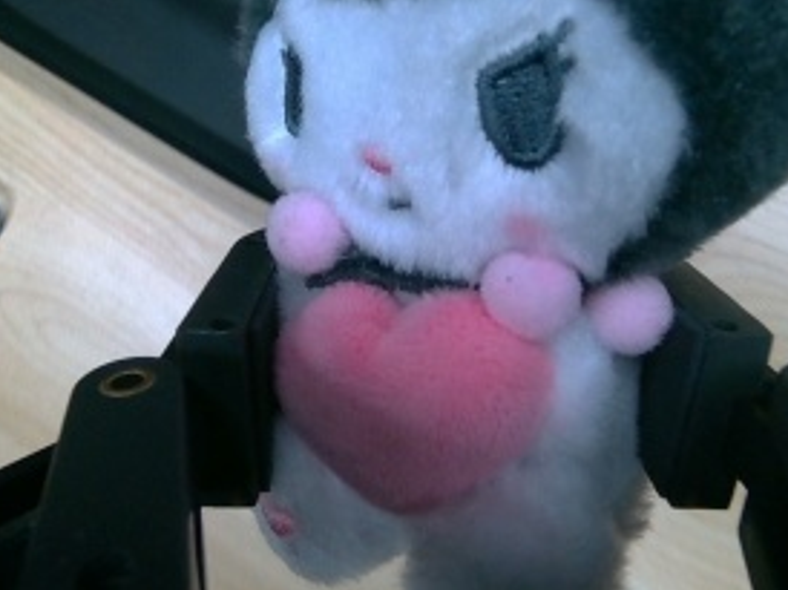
Tapping the pink heart on its left side as the camera sees it: will that move the pink heart away from the plush toy?
no
If the plush toy is to end up where the pink heart is now, must it go left or right in the camera view?
left
If y grows downward from the top of the photo, does the pink heart have a bigger y than the plush toy?
yes
Plotting raw top-origin pixel (x, y) centers on a standard y-up chart, which point sits nearer the chart's bottom, the pink heart or the plush toy?
the plush toy
